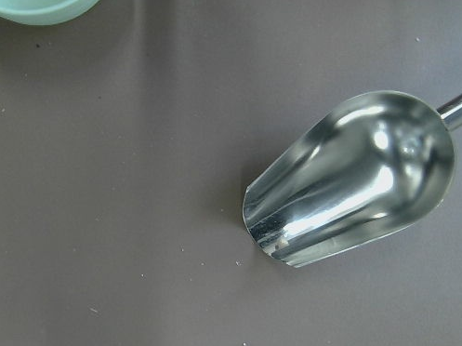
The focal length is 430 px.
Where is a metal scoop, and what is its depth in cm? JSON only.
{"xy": [369, 170], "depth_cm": 30.9}
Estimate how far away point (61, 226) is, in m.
0.34
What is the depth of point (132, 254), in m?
0.34
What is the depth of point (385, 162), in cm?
30.7
